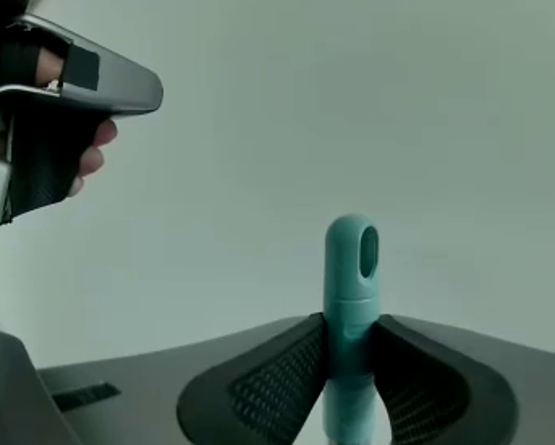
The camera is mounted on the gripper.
Question: Measure how far the mop @ (348,264) and the point at (203,89) are from each other. In millimetres, please. Leave out the unit.
Answer: 325

Question: Work out how far the point at (440,60) is from the camera's viewpoint. In millimetres, please. Leave out the unit.
Answer: 184

Question: how far away is the point at (406,246) from the camera in this shot
In millimetres, please. Leave out the unit.
Answer: 221

Question: Of the mop @ (348,264) and the point at (188,107), which one is farther from the camera?
Answer: point at (188,107)

Question: distance from camera to the point at (251,193)? In millimetres, please. Leave out the unit.
Answer: 291

Question: The point at (390,216) and the point at (280,148): how much farther off is the second one? In millimetres, please. Leave out the unit.
Answer: 45

